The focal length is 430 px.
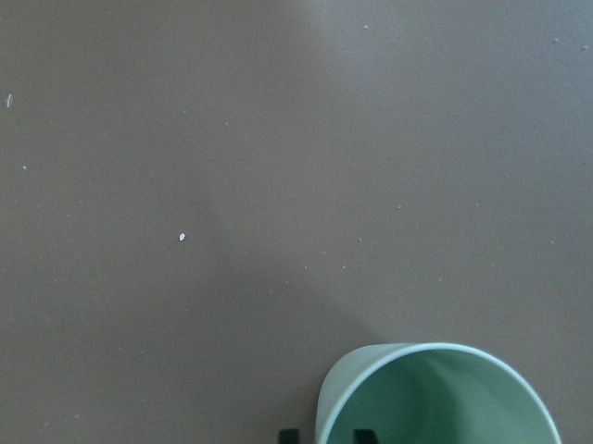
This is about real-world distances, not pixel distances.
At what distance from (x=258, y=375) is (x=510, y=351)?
0.125m

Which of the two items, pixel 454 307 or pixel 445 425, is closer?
pixel 445 425

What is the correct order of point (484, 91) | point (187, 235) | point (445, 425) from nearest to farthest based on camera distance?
point (445, 425) < point (187, 235) < point (484, 91)

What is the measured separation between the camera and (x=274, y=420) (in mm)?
203

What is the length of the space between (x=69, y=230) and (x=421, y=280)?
0.176m

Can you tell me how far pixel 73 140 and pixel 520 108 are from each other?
236 millimetres

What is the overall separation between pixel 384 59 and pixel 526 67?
8.0 cm

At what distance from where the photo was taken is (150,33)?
22.9cm

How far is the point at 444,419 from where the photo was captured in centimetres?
19.1

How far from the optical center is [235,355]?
207 millimetres

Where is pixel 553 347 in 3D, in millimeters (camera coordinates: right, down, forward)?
(129, 62, 216)

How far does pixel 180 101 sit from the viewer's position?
22.5 centimetres

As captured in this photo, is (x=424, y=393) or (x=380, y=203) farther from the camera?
(x=380, y=203)

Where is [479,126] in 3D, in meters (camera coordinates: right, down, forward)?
(0.098, -0.053, 0.232)

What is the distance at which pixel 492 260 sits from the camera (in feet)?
0.725

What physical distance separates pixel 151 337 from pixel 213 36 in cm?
15.9

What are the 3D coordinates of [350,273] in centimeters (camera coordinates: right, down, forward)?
(2.7, 2.4, 21.6)

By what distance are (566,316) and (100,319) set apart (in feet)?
0.759

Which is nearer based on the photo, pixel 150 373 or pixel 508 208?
pixel 150 373

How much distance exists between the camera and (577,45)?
0.797ft

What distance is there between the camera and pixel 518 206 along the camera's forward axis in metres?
0.226

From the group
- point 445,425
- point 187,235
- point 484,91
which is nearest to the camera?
point 445,425

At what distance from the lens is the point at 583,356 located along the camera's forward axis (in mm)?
216
